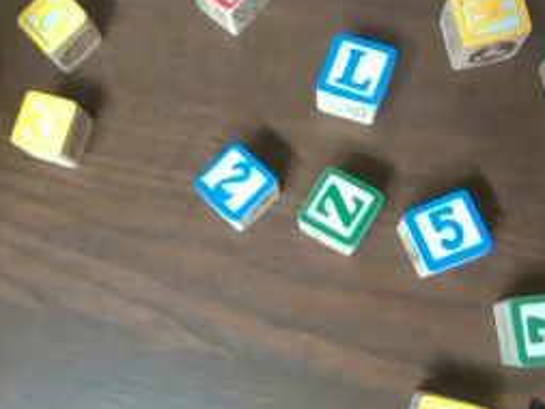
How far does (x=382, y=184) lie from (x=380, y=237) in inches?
1.08

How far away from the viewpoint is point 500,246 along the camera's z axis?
360 millimetres

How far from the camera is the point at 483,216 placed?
14.31 inches

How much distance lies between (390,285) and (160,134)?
14.4cm

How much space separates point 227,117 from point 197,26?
55 mm

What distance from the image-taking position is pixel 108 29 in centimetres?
39.6

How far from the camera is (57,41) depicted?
1.194 feet

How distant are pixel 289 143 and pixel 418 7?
0.312 feet

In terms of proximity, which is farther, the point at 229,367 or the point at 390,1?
the point at 390,1

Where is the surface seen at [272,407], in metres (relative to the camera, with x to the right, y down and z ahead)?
(-0.001, 0.103, 0.351)

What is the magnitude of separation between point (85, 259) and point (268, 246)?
0.326 feet

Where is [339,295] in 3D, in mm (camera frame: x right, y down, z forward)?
(32, 46, 360)

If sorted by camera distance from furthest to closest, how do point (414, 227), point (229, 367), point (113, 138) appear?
1. point (113, 138)
2. point (229, 367)
3. point (414, 227)

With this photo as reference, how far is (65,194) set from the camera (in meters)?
0.379

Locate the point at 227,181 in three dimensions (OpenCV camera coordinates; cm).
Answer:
(-2.3, -1.1, 34.3)

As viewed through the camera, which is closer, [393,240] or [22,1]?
[393,240]

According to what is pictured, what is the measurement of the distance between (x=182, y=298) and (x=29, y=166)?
0.382 ft

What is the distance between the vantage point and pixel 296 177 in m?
0.373

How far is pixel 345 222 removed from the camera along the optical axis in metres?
0.336

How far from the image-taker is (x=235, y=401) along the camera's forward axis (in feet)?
1.156

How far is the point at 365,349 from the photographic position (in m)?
0.354

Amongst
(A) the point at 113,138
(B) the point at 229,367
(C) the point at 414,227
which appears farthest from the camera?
(A) the point at 113,138

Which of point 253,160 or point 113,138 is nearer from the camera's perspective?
point 253,160
